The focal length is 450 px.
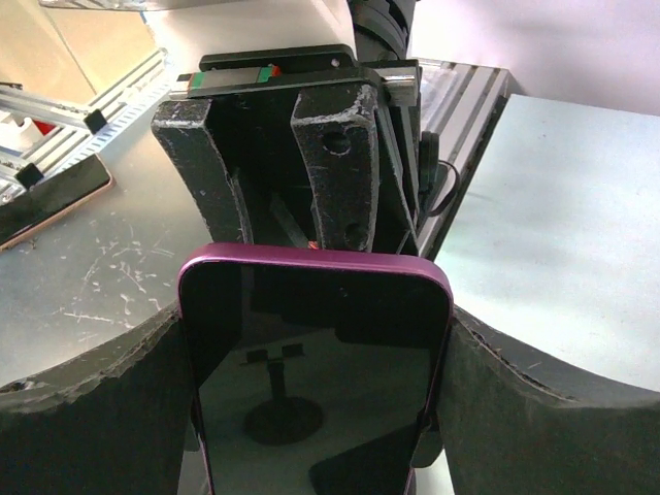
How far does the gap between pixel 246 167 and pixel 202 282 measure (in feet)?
0.172

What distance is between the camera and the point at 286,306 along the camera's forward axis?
0.359 feet

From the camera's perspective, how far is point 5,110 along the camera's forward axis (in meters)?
0.693

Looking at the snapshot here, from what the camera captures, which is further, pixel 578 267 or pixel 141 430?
pixel 578 267

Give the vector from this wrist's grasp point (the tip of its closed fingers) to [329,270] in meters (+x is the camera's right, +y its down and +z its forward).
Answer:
(0.005, -0.013, -0.045)

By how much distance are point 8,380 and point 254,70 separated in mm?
423

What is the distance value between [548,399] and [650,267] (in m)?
0.394

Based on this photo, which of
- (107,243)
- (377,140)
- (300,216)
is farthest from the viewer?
(107,243)

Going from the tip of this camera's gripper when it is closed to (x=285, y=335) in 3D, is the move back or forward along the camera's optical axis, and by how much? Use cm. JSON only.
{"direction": "back", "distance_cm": 3.6}

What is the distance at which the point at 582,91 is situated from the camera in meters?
0.568

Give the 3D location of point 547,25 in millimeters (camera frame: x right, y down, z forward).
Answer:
(258, -265, 533)

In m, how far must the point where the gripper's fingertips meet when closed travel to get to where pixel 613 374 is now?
0.291

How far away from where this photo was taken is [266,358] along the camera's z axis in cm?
11.7

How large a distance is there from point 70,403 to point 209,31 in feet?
0.344

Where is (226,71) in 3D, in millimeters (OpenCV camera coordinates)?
(-30, -51, 127)

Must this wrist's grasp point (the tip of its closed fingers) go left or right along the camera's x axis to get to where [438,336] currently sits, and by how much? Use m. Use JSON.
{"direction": "right", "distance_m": 0.033}

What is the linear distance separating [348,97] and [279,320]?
5.8cm

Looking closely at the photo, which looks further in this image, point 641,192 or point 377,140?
point 641,192

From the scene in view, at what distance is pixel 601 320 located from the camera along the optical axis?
1.175 ft

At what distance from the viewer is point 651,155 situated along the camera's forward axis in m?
0.459

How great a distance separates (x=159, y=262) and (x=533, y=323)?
0.359 m

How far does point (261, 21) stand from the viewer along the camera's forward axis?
0.121m

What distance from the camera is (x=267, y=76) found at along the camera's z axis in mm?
120

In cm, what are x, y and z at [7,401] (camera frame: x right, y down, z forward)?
(-4.5, 2.2, 6.0)

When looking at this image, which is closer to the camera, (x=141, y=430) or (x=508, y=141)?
(x=141, y=430)

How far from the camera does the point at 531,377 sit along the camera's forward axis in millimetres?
78

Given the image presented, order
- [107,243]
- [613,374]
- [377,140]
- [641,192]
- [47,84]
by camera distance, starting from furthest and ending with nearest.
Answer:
[47,84] > [107,243] > [641,192] > [613,374] > [377,140]
